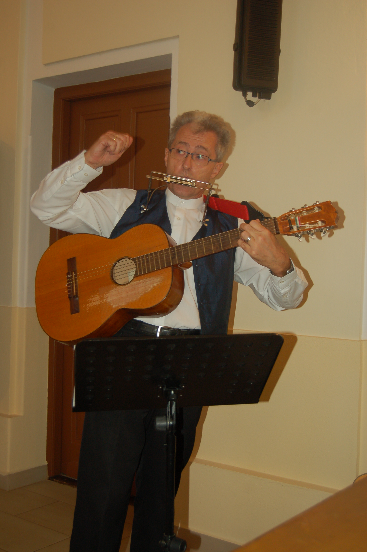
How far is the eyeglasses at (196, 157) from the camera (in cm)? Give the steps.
Edges: (171, 148), (214, 162)
Physical size: about 15.0 cm
Size in pixels = sqrt((214 - 171)^2 + (162 - 148)^2) = 45 px
Focal length: about 700 px
Distance from the camera = focal length * physical size / size in pixels = 700 * 15.0 / 45 = 233.3 cm
